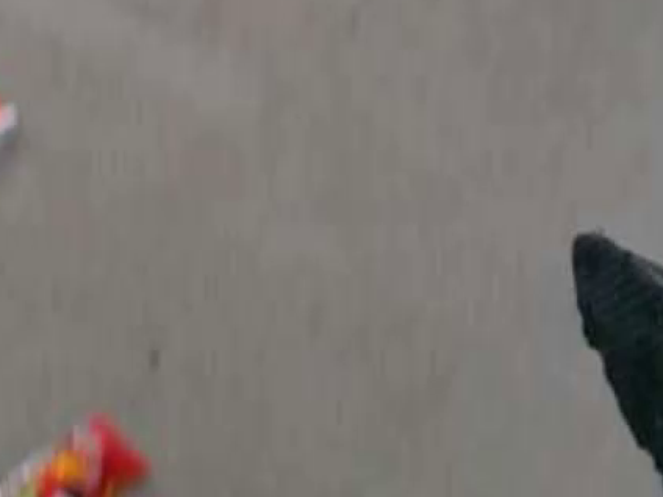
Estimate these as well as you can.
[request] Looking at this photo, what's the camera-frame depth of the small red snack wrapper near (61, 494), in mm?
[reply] Approximately 338 mm.
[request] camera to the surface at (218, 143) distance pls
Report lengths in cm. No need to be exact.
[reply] About 50 cm.
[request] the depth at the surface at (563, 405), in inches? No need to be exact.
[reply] Approximately 18 in.
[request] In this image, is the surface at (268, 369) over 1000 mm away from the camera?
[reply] nope
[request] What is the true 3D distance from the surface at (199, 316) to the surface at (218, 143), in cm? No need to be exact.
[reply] I'd say 11 cm.
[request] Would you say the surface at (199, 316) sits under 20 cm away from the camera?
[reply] nope
